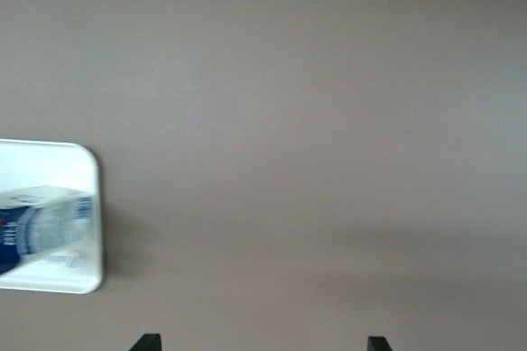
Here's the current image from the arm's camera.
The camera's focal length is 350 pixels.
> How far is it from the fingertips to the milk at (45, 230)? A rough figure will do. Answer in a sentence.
From the end effector fingertips to the milk at (45, 230) it is 0.38 meters.
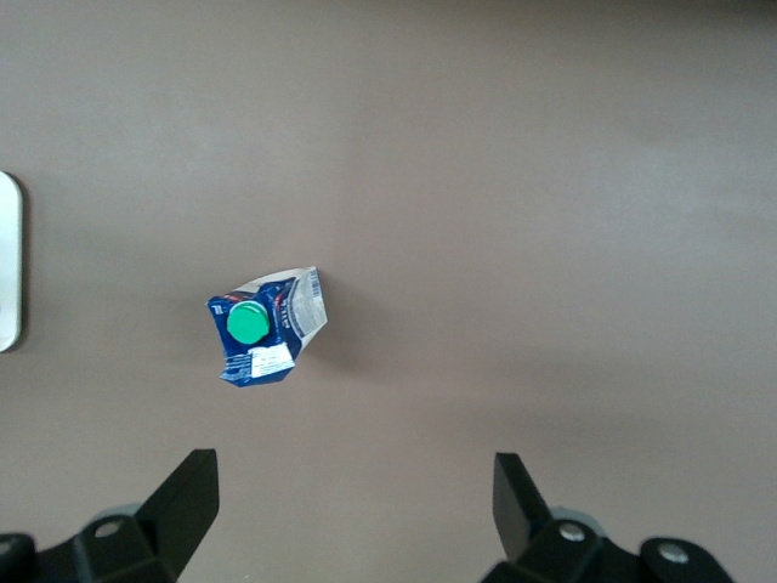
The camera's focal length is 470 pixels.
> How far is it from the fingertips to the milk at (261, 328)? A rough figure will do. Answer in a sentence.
From the end effector fingertips to the milk at (261, 328) it is 0.24 meters.
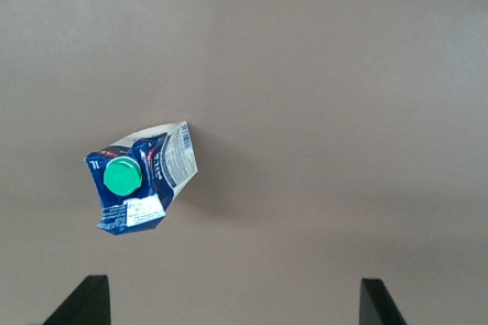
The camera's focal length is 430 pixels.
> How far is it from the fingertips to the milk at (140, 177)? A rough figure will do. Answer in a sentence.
From the end effector fingertips to the milk at (140, 177) it is 0.24 meters.
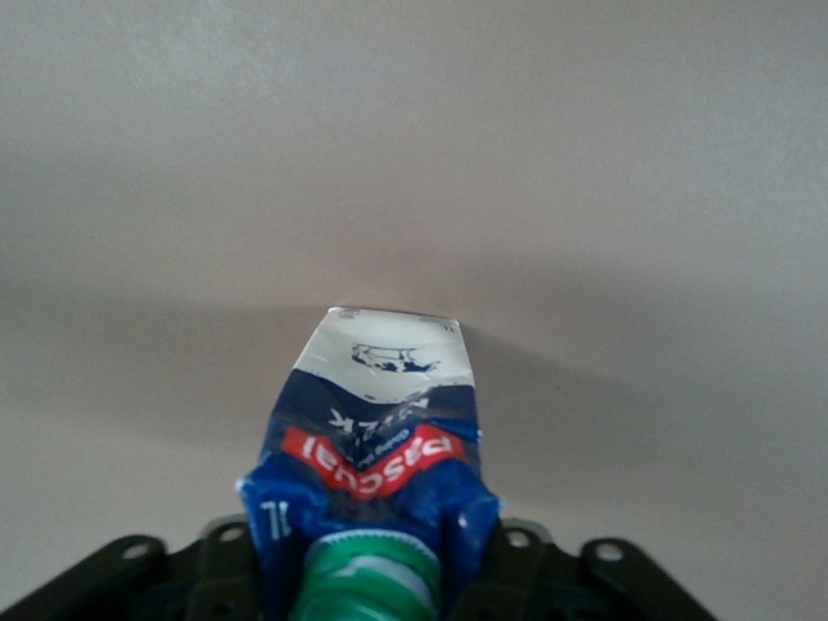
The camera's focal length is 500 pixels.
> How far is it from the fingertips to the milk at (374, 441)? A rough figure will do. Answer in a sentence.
From the end effector fingertips to the milk at (374, 441) it is 0.03 meters.
